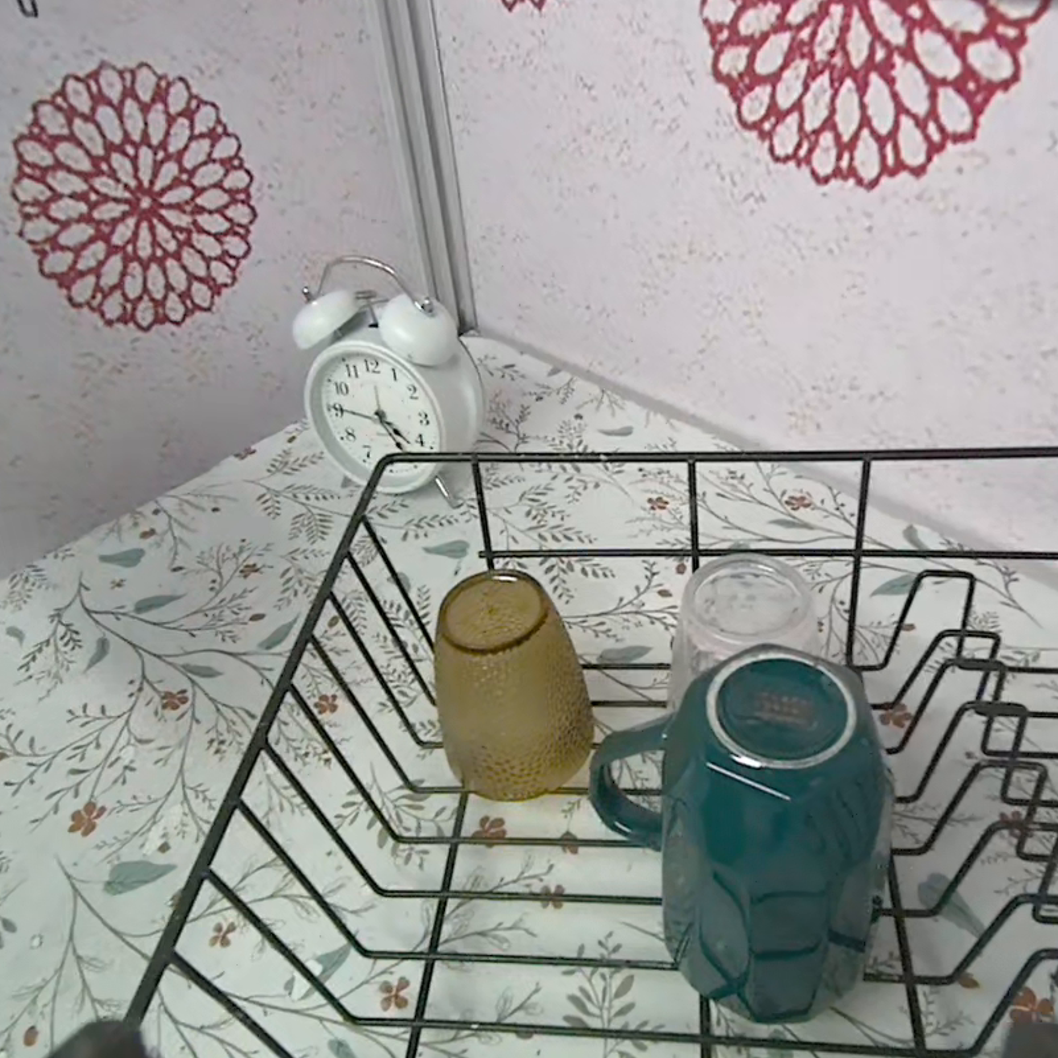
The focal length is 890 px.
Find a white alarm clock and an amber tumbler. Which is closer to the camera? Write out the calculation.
White alarm clock: pixel (390, 377), depth ≈ 57.6 cm
Amber tumbler: pixel (513, 691), depth ≈ 38.3 cm
Depths: 38.3 < 57.6
Answer: amber tumbler
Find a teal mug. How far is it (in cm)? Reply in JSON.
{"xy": [777, 795], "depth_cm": 27.2}
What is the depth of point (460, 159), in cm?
75.9
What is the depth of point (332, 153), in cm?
73.0
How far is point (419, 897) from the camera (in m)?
0.406
